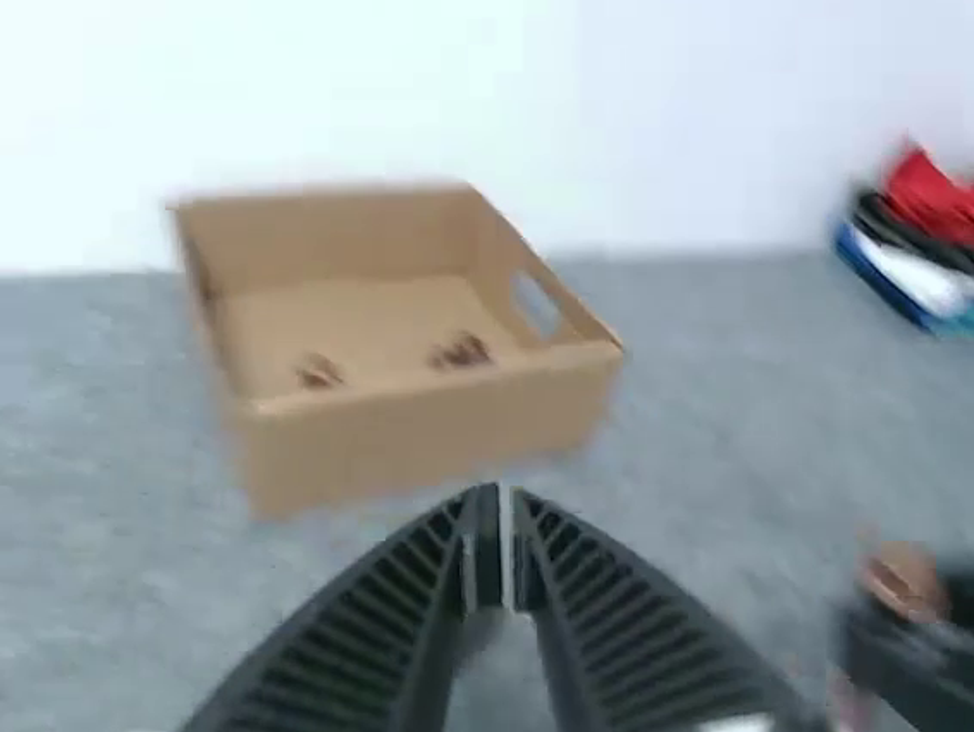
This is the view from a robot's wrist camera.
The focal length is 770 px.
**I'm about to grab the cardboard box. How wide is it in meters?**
~0.202m

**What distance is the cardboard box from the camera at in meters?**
~0.533m

